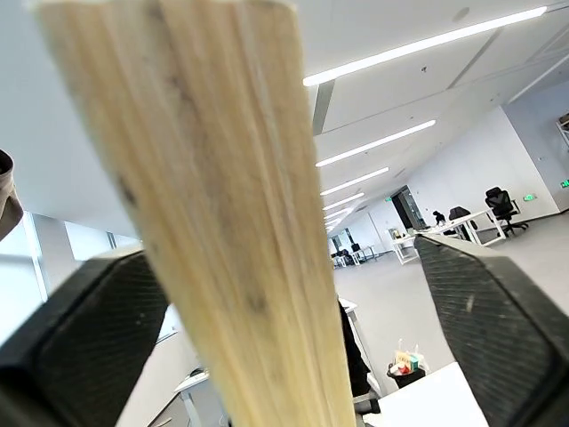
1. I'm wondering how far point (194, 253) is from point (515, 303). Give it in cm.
roughly 6.8 centimetres
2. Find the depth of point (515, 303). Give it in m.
roughly 0.051 metres
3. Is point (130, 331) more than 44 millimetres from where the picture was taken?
yep
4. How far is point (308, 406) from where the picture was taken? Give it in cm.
roughly 9.0 centimetres
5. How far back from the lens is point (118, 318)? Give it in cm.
roughly 6.6 centimetres
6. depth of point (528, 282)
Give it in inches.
roughly 2.1 inches
